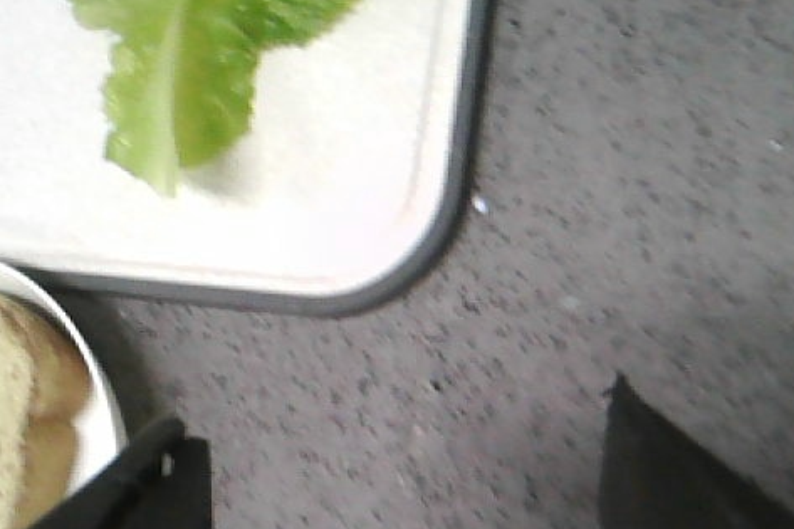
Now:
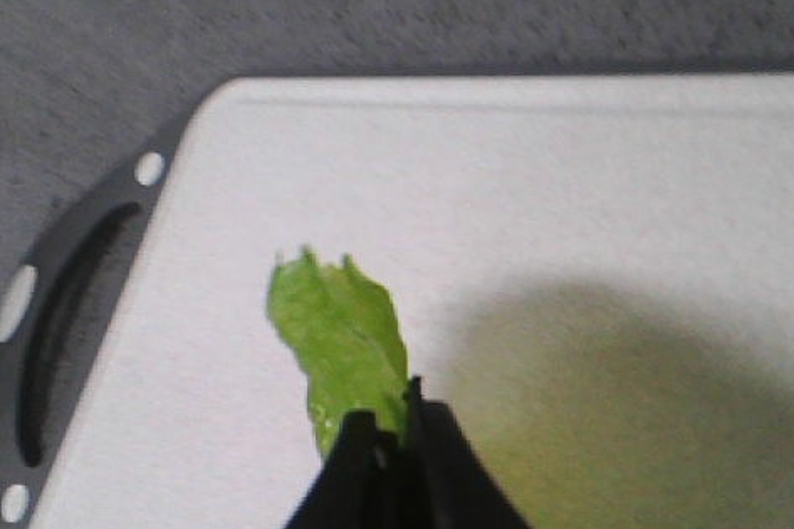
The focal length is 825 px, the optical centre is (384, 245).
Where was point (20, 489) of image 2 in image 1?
out of view
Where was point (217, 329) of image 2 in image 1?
out of view
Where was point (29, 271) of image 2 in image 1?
out of view
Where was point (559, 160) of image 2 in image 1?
out of view
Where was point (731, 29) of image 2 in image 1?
out of view
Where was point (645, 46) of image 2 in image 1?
out of view
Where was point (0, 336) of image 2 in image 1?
out of view
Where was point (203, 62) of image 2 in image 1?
out of view
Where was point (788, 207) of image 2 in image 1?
out of view
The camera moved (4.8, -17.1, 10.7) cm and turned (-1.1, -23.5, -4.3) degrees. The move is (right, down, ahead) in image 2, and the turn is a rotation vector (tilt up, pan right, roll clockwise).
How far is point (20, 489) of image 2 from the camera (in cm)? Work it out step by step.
In image 1: out of view, so can't triangulate
Depth by eye ≈ 32.9 cm
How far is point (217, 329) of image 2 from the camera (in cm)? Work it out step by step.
In image 1: out of view, so can't triangulate
Depth by eye ≈ 29.2 cm
